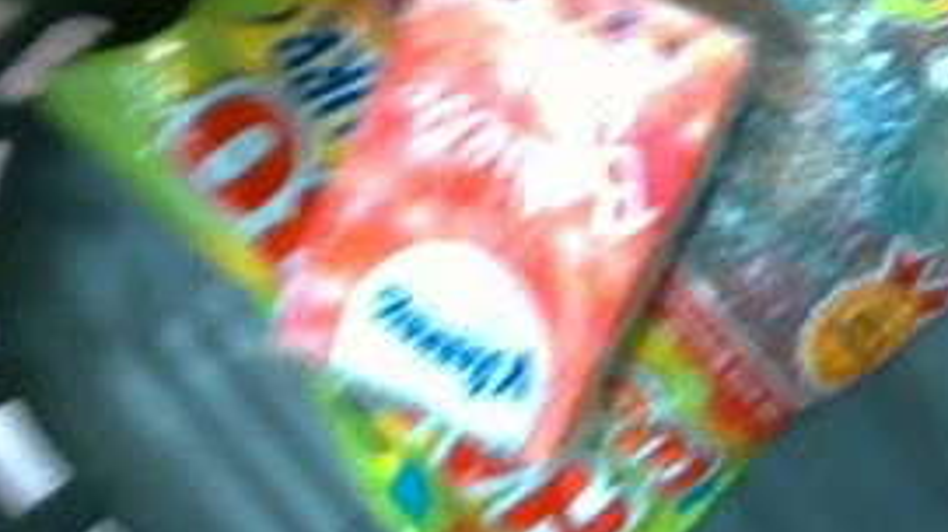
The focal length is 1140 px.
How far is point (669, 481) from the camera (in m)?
0.212
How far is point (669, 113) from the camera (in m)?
0.173
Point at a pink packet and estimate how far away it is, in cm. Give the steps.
Pixel: (554, 103)
Opposite edges: (364, 123), (663, 260)
Span in pixels = √((663 - 364)² + (260 - 123)²) = 329 px
Physical span ≈ 5.2 cm
Depth = focal length × physical span / span in pixels = 1140 × 5.2 / 329 = 18.0 cm
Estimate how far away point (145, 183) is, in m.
0.203
